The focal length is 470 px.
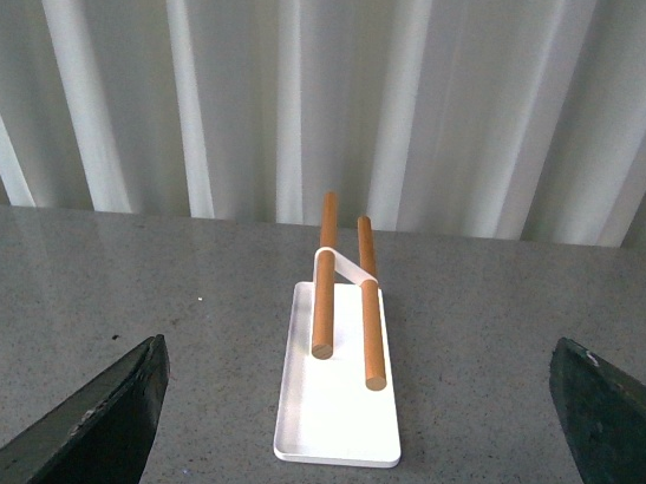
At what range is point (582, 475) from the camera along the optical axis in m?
0.089

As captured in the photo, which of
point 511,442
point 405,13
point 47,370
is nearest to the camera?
point 511,442

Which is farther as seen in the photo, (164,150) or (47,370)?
(164,150)

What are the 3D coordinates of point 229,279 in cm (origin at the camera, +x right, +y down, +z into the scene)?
(-12.0, 4.8, 60.3)

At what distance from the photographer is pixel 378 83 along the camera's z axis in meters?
0.644

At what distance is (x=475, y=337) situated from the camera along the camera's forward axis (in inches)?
20.90

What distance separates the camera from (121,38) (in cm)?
63.1

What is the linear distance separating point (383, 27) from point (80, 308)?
50.4 centimetres

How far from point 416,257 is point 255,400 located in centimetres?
33.8

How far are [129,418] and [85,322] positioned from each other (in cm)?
49.4

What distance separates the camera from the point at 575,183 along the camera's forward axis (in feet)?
2.340

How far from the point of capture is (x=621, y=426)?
79 mm

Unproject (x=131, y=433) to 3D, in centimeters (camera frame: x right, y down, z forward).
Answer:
(-3.4, 3.4, 8.1)

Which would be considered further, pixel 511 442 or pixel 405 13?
pixel 405 13

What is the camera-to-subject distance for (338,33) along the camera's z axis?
59.8 cm

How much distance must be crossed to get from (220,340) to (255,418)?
0.371 feet

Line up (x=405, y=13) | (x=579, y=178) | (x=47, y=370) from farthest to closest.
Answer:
(x=579, y=178) > (x=405, y=13) > (x=47, y=370)

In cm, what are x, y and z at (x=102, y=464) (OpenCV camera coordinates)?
(-3.5, 3.5, 7.2)

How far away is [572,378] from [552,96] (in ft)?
2.048

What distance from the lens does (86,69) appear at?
0.620m

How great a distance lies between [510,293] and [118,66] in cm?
60.8

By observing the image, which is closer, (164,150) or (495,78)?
(495,78)

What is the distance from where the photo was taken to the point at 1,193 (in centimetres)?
78.1
